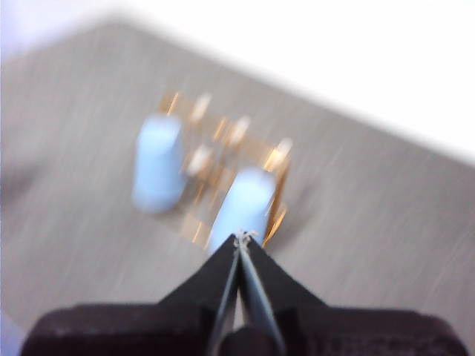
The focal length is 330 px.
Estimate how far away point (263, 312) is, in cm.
8.4
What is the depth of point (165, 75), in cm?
83.8
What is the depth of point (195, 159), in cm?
48.3
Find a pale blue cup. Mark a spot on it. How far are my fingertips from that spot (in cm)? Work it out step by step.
Where the fingertips would meet: at (243, 241), depth ≈ 13.4 cm
Pale blue cup: at (159, 179), depth ≈ 50.9 cm
Ahead = object depth - fingertip depth = 50.9 - 13.4 = 37.5 cm
Right of the fingertips ≈ -12.8 cm
Down from the fingertips ≈ -2.1 cm
Distance = √(ahead² + right² + down²) = √(37.5² + (-12.8)² + (-2.1)²) = 39.7 cm
